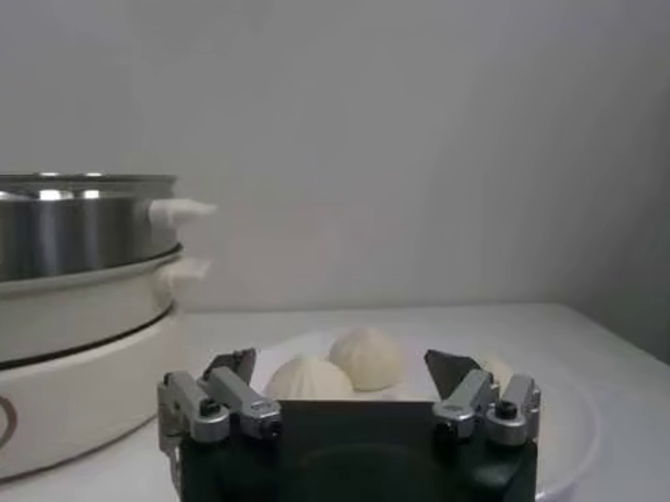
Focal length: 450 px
<question>Depth reading at point (19,29), in mm?</question>
<answer>647</answer>
<question>If I'm looking through this camera, how far away is point (19,157), in mm?</question>
<answer>685</answer>
<question>Distance of point (88,326) from the lens, in mm?</question>
<answer>332</answer>
<question>How far away from the viewer does point (360,72) sit, in mm?</question>
<answer>635</answer>
<question>Estimate the real-world distance between point (88,326) and point (360,72). Use mm.</question>
<answer>484</answer>
<question>In this picture, how far from the camera is point (650,206), in mm?</question>
<answer>719</answer>
